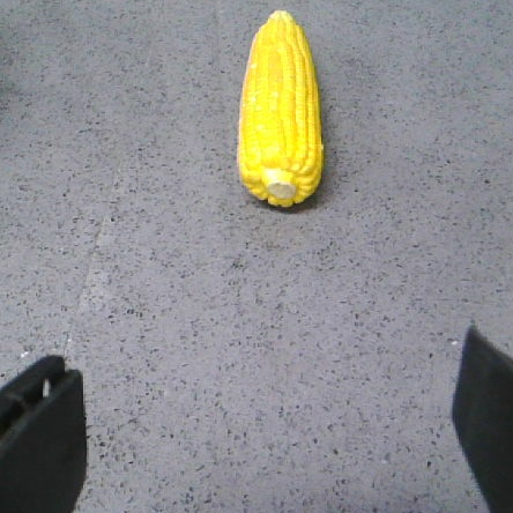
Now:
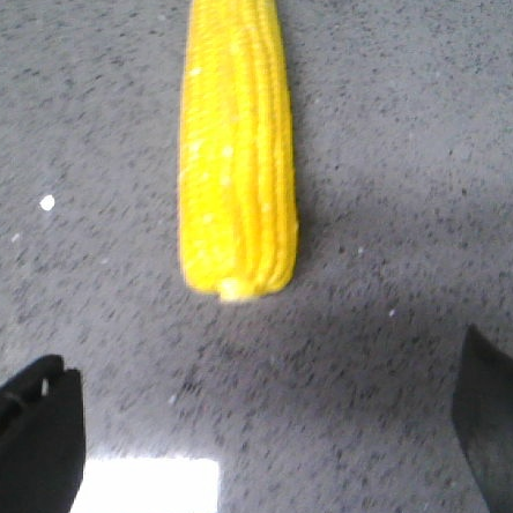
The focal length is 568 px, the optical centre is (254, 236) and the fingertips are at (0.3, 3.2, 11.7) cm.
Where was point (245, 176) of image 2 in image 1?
[287, 107]
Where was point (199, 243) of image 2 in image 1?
[252, 142]
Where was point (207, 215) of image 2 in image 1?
[259, 125]
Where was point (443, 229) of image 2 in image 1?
[433, 181]
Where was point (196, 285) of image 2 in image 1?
[250, 172]
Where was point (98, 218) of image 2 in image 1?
[177, 165]
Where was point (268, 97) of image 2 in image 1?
[303, 75]
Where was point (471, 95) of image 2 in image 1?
[449, 109]
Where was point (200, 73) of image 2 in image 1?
[257, 65]
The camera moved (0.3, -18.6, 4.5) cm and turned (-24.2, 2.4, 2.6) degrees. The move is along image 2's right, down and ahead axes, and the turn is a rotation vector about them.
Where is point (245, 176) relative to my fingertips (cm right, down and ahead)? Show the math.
In image 1: (287, 107)
Lens distortion: small
With the camera's turn undone = (287, 107) rotated by (24.2, -2.4, -2.6) degrees = (254, -193)
Disparity in y = -193 - 176 = -369 px
Pixels from centre = -193 - 236 = -429 px
Depth = (focal length * move down - pixels from centre * move ahead) / disparity = (568 * (-18.6) - (-429) * 4.5) / (-369) = (-10564.8 - (-1930.5)) / (-369) = -8634.3 / (-369) = 23.4 cm
Right of the camera = (x - centre x) * depth / focal length = (245 - 254) * 23.4 / 568 = -0.4 cm
Down from the camera = (y - centre y) * depth / focal length = (176 - 236) * 23.4 / 568 = -2.5 cm
Offset = (right, down, depth) - fingertips = (-0.4, -2.5, 23.4) - (0.3, 3.2, 11.7) = (-0.7, -5.7, 11.7) cm
Is that point where the fingertips would close? no
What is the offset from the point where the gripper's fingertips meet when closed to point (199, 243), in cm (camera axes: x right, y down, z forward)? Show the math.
In image 1: (252, 142)
Lens distortion: small
With the camera's turn undone = (252, 142) rotated by (24.2, -2.4, -2.6) degrees = (214, -141)
Disparity in y = -141 - 243 = -384 px
Pixels from centre = -141 - 236 = -377 px
Depth = (focal length * move down - pixels from centre * move ahead) / disparity = (568 * (-18.6) - (-377) * 4.5) / (-384) = (-10564.8 - (-1696.5)) / (-384) = -8868.3 / (-384) = 23.1 cm
Right of the camera = (x - centre x) * depth / focal length = (199 - 254) * 23.1 / 568 = -2.2 cm
Down from the camera = (y - centre y) * depth / focal length = (243 - 236) * 23.1 / 568 = 0.3 cm
Offset = (right, down, depth) - fingertips = (-2.2, 0.3, 23.1) - (0.3, 3.2, 11.7) = (-2.5, -2.9, 11.4) cm
Is that point where the fingertips would close? no
